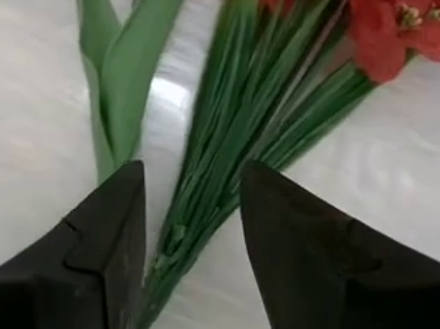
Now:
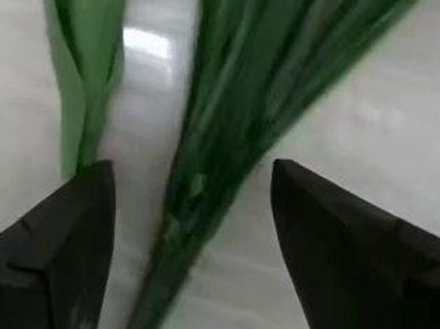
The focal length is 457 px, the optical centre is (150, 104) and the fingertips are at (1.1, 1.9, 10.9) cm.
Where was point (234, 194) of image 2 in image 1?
[207, 238]
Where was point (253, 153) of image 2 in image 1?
[220, 214]
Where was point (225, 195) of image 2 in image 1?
[200, 239]
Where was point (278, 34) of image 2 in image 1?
[240, 138]
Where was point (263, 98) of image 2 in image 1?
[229, 180]
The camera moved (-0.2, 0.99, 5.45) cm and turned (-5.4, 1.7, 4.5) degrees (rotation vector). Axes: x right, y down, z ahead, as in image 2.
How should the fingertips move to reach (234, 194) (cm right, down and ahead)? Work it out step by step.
Same point in image 1: (207, 238)
Lens distortion: small
With the camera's turn undone = (207, 238) rotated by (5.4, -1.7, -4.5) degrees = (201, 188)
Shift in x = 201 − 234 = -33 px
Pixels from centre = 201 − 150 = 51 px
Depth = (focal length × move right − pixels from centre × move ahead) ÷ shift = (457 × (-0.2) − 51 × 5.45) ÷ (-33) = (-91.4 − 277.95) ÷ (-33) = -369.35 ÷ (-33) = 11.2 cm
Right of the camera = (x − centre x) × depth ÷ focal length = (234 − 150) × 11.2 ÷ 457 = 2.1 cm
Down from the camera = (y − centre y) × depth ÷ focal length = (194 − 104) × 11.2 ÷ 457 = 2.2 cm
From the fingertips = (right, down, depth) − fingertips = (2.1, 2.2, 11.2) − (1.1, 1.9, 10.9) = (1.0, 0.3, 0.3) cm
Between the fingers? yes
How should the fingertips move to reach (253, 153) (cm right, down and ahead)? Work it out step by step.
Same point in image 1: (220, 214)
Lens distortion: small
With the camera's turn undone = (220, 214) rotated by (5.4, -1.7, -4.5) degrees = (212, 164)
Shift in x = 212 − 253 = -41 px
Pixels from centre = 212 − 150 = 62 px
Depth = (focal length × move right − pixels from centre × move ahead) ÷ shift = (457 × (-0.2) − 62 × 5.45) ÷ (-41) = (-91.4 − 337.9) ÷ (-41) = -429.3 ÷ (-41) = 10.5 cm
Right of the camera = (x − centre x) × depth ÷ focal length = (253 − 150) × 10.5 ÷ 457 = 2.4 cm
Down from the camera = (y − centre y) × depth ÷ focal length = (153 − 104) × 10.5 ÷ 457 = 1.1 cm
From the fingertips = (right, down, depth) − fingertips = (2.4, 1.1, 10.5) − (1.1, 1.9, 10.9) = (1.3, -0.8, -0.4) cm
Between the fingers? yes
